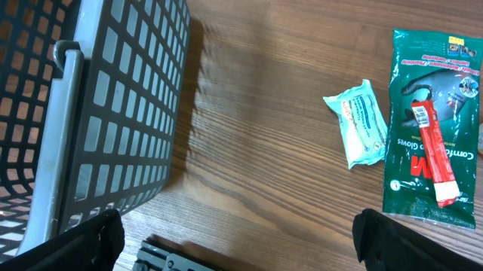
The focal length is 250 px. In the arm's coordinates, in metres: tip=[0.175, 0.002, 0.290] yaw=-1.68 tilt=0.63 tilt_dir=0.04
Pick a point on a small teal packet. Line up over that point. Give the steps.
Small teal packet: pixel (355, 106)
Spot straight below the gripper: (261, 187)
Offset right in the image ≈ 0.140 m
Offset up in the image ≈ 0.122 m
Image right, in the arm's axes = (cos(yaw), sin(yaw)) = (cos(-1.68), sin(-1.68)) = (-0.109, -0.994)
Image up, in the arm's axes = (-sin(yaw), cos(yaw)) = (0.994, -0.109)
Move = offset right · image right + offset up · image up = 0.140 · (-0.109, -0.994) + 0.122 · (0.994, -0.109) = (0.106, -0.152) m
Target = tip + move = (0.175, 0.002) + (0.106, -0.152) = (0.281, -0.150) m
Distance to move = √(0.106² + (-0.152)²) = 0.185 m
Lined up already (within 0.02 m)? 0.185 ≥ 0.02, so no
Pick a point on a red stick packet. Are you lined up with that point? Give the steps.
Red stick packet: pixel (447, 189)
Spot straight below the gripper: (261, 187)
Offset right in the image ≈ 0.263 m
Offset up in the image ≈ 0.003 m
Image right, in the arm's axes = (cos(yaw), sin(yaw)) = (cos(-1.68), sin(-1.68)) = (-0.109, -0.994)
Image up, in the arm's axes = (-sin(yaw), cos(yaw)) = (0.994, -0.109)
Move = offset right · image right + offset up · image up = 0.263 · (-0.109, -0.994) + 0.003 · (0.994, -0.109) = (-0.026, -0.262) m
Target = tip + move = (0.175, 0.002) + (-0.026, -0.262) = (0.149, -0.260) m
Distance to move = √((-0.026)² + (-0.262)²) = 0.263 m
Lined up (within 0.02 m)? 0.263 ≥ 0.02, so no
